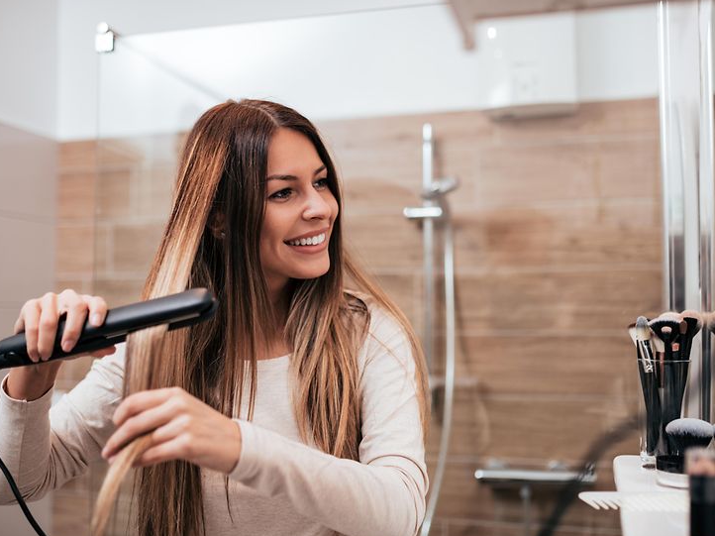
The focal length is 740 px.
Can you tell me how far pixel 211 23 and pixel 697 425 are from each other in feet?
4.85

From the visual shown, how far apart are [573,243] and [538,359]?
0.23 meters

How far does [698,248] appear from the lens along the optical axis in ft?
3.29

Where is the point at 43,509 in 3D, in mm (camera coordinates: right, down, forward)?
(-772, 593, 1825)

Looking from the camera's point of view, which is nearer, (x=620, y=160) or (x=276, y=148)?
(x=276, y=148)

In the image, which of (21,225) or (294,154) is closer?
(294,154)

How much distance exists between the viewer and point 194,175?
99cm

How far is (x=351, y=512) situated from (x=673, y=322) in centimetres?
42

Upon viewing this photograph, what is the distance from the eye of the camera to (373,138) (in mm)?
1523

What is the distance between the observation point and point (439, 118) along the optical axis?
149cm

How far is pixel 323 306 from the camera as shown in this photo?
1066 millimetres

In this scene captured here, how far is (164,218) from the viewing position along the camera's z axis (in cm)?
157

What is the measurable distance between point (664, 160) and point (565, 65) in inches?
11.8

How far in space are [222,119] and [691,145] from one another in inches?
25.0

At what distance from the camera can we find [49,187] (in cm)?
184

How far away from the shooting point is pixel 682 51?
3.30 ft

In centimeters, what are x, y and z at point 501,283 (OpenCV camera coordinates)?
(28, 3, 145)

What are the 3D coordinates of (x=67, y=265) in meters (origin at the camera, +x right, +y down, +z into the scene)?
(-0.73, -0.01, 1.88)

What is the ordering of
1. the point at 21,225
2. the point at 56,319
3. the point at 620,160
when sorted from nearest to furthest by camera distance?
1. the point at 56,319
2. the point at 620,160
3. the point at 21,225

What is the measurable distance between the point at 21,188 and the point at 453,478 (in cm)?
117

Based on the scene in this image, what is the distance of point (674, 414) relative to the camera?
0.80m

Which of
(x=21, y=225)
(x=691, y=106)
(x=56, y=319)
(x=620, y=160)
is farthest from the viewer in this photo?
(x=21, y=225)

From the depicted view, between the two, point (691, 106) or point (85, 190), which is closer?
point (691, 106)
